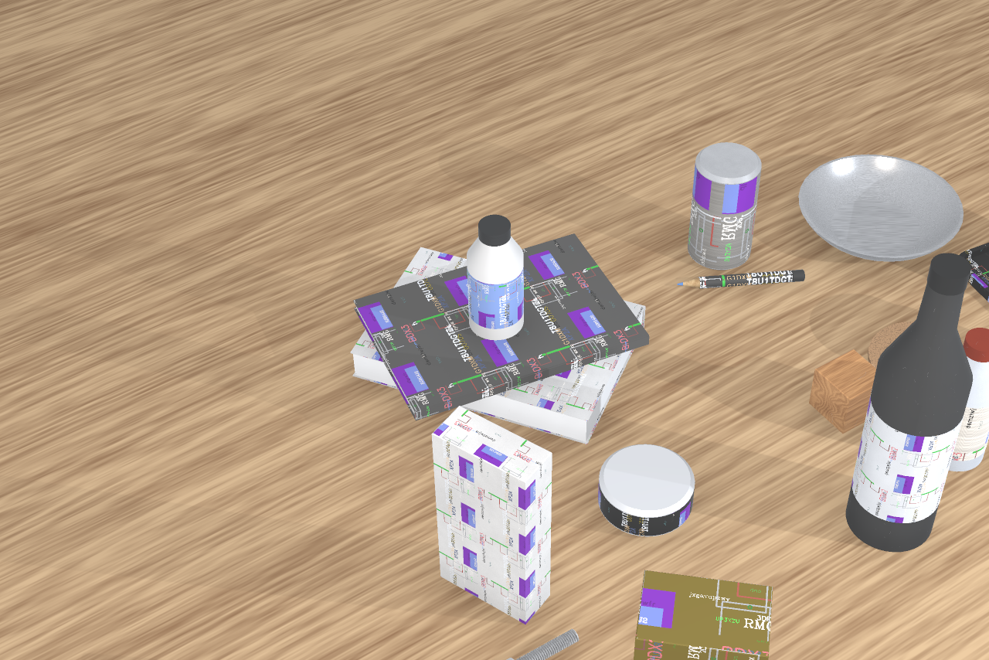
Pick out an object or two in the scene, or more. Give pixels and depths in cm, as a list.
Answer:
- marker (745, 279): 163.6 cm
- bottle (495, 280): 147.5 cm

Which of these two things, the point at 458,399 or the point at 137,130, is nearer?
the point at 458,399

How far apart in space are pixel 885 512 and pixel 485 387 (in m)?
0.377

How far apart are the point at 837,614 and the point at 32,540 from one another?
70.6 centimetres

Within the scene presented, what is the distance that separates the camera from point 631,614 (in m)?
1.352

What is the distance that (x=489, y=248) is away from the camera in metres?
1.464

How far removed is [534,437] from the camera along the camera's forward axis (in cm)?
149.8

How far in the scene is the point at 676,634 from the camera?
1.131 meters

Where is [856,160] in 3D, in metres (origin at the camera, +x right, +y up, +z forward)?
(0.394, 0.185, 1.740)

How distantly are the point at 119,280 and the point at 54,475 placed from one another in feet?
0.876

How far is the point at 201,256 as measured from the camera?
1691mm

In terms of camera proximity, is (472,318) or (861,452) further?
(472,318)

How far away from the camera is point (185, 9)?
2.033 metres

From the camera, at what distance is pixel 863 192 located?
1.738m

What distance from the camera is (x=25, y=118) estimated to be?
1871mm

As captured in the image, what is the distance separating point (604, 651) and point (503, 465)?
20.7cm

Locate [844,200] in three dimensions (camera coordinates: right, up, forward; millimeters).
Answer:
(379, 140, 1731)

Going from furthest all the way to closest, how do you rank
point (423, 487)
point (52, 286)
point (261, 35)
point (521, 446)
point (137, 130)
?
point (261, 35) → point (137, 130) → point (52, 286) → point (423, 487) → point (521, 446)
